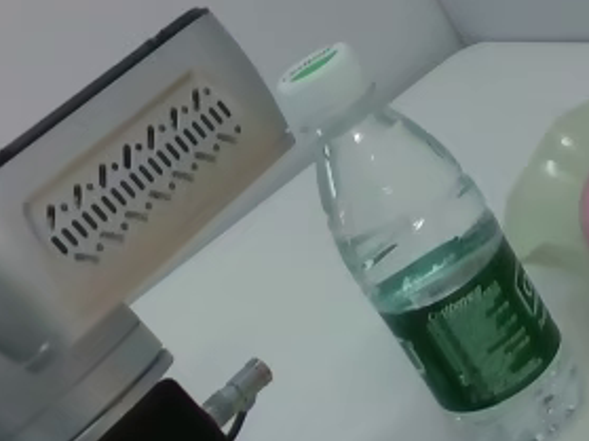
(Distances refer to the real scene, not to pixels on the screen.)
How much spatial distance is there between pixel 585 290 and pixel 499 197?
148 millimetres

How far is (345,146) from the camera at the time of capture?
48.3 centimetres

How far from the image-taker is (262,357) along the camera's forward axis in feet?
2.430

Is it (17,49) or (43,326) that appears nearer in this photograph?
(43,326)

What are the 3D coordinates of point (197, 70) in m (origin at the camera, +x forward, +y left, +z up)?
(0.334, 0.025, 0.038)

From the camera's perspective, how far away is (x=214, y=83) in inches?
13.23

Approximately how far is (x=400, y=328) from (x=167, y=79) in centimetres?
20.6

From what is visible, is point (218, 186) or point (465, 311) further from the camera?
point (465, 311)

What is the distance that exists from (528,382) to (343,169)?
4.50 inches

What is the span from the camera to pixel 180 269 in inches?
37.16

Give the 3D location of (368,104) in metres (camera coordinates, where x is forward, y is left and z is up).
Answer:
(0.480, -0.028, 0.043)

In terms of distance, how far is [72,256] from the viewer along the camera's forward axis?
1.038ft

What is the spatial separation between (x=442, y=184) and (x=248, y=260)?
413mm

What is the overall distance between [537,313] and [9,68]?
0.513 metres

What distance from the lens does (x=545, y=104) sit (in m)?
0.820

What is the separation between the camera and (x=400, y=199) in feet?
1.583

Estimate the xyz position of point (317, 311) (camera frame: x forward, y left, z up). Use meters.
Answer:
(0.751, -0.013, -0.053)

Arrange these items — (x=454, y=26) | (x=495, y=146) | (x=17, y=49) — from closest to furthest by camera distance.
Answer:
(x=495, y=146)
(x=17, y=49)
(x=454, y=26)

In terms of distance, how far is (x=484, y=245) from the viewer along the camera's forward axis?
49.1 centimetres

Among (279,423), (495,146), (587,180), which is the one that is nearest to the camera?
(587,180)

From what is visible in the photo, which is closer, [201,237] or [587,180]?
[587,180]

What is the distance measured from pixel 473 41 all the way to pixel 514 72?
12.6 centimetres

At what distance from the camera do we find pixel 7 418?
341 mm
